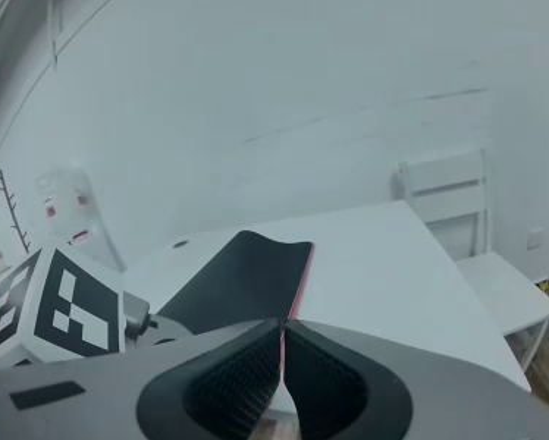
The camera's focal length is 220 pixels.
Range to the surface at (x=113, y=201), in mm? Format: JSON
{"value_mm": 1145}

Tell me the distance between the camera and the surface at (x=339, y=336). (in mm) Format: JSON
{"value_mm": 86}

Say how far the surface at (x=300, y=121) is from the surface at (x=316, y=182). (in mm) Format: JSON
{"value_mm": 242}

